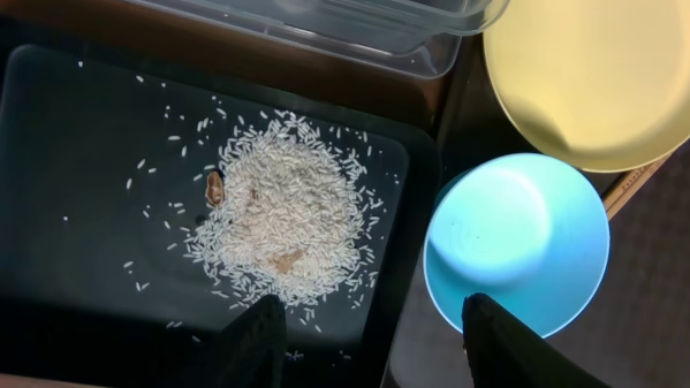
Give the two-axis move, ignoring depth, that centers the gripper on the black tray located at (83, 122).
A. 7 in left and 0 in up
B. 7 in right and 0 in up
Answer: A.
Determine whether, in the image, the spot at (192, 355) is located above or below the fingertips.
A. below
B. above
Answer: A.
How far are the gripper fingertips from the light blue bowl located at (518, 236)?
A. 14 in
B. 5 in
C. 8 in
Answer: C.
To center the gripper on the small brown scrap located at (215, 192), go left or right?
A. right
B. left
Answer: B.
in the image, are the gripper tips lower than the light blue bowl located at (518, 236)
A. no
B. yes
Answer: B.
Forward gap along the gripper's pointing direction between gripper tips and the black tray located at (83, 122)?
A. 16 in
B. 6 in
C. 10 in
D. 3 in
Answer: B.
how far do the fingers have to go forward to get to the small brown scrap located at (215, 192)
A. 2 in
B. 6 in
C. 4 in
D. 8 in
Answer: B.
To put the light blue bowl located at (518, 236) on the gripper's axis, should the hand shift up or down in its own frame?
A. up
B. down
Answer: B.
